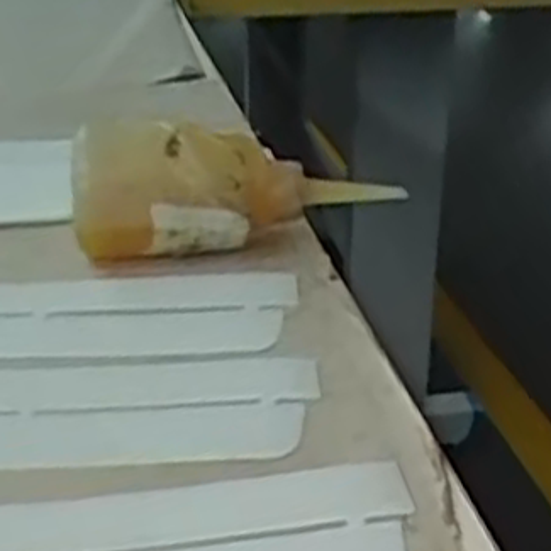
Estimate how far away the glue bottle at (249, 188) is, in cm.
57.4
